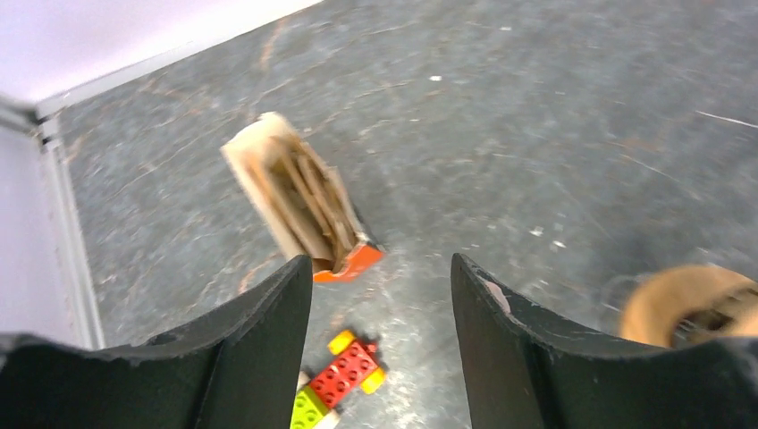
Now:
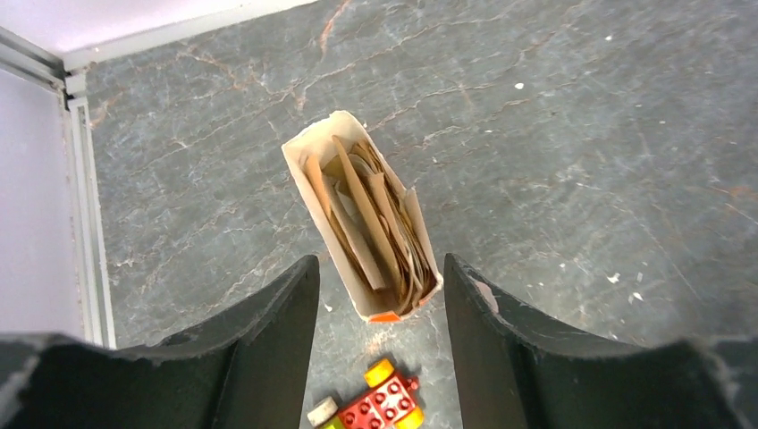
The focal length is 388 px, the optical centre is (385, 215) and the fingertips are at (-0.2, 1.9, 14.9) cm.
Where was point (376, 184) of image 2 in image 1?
[304, 169]
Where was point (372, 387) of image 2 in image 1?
[336, 355]
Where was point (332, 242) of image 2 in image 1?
[276, 225]
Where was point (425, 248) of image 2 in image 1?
[348, 216]
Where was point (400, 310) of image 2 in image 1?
[337, 270]
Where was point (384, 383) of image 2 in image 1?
[346, 350]
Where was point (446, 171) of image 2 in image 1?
[382, 159]
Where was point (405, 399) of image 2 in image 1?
[365, 361]
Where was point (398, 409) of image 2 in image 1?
[359, 370]
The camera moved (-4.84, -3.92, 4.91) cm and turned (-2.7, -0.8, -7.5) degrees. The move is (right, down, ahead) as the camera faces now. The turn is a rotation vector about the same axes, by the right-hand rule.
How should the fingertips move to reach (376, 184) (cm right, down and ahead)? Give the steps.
Match in image 1: (304, 169)
Lens distortion: small
Corrected for the turn = (304, 169) rotated by (2.7, 0.8, 7.5) degrees = (317, 141)
Parallax in x = 317 - 376 = -59 px
Pixels from centre = 317 - 385 = -68 px
Depth = (focal length * move right - pixels from centre * move ahead) / parallax = (388 * (-4.84) - (-68) * 4.91) / (-59) = (-1877.92 - (-333.88)) / (-59) = -1544.04 / (-59) = 26.2 cm
Right of the camera = (x - centre x) * depth / focal length = (376 - 385) * 26.2 / 388 = -0.6 cm
Down from the camera = (y - centre y) * depth / focal length = (184 - 215) * 26.2 / 388 = -2.1 cm
From the fingertips = (right, down, depth) - fingertips = (-0.6, -2.1, 26.2) - (-0.2, 1.9, 14.9) = (-0.4, -4.0, 11.3) cm
Would the fingertips close on that exact spot? no
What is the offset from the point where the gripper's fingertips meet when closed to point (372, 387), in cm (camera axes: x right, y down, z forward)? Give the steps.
Match in image 1: (336, 355)
Lens distortion: small
Corrected for the turn = (336, 355) rotated by (2.7, 0.8, 7.5) degrees = (326, 327)
Parallax in y = 327 - 387 = -60 px
Pixels from centre = 327 - 215 = 112 px
Depth = (focal length * move down - pixels from centre * move ahead) / parallax = (388 * (-3.92) - 112 * 4.91) / (-60) = (-1520.96 - 549.92) / (-60) = -2070.88 / (-60) = 34.5 cm
Right of the camera = (x - centre x) * depth / focal length = (372 - 385) * 34.5 / 388 = -1.2 cm
Down from the camera = (y - centre y) * depth / focal length = (387 - 215) * 34.5 / 388 = 15.3 cm
From the fingertips = (right, down, depth) - fingertips = (-1.2, 15.3, 34.5) - (-0.2, 1.9, 14.9) = (-1.0, 13.4, 19.6) cm
Would the fingertips close on that exact spot? no
